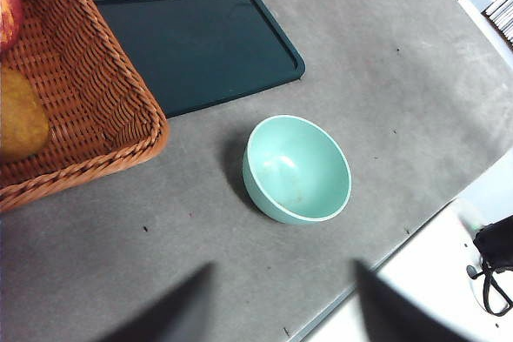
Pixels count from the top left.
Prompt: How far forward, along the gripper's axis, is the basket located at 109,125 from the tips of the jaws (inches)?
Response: Approx. 9.7in.

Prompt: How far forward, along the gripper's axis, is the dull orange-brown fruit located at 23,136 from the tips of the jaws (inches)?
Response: Approx. 6.9in.

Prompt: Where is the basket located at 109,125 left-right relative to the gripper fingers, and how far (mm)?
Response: Left: 159mm.

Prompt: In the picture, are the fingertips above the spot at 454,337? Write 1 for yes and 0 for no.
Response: 1.

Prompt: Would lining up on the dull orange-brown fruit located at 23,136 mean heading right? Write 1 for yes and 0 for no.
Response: 0

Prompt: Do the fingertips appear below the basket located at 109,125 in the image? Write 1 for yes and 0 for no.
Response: 1.

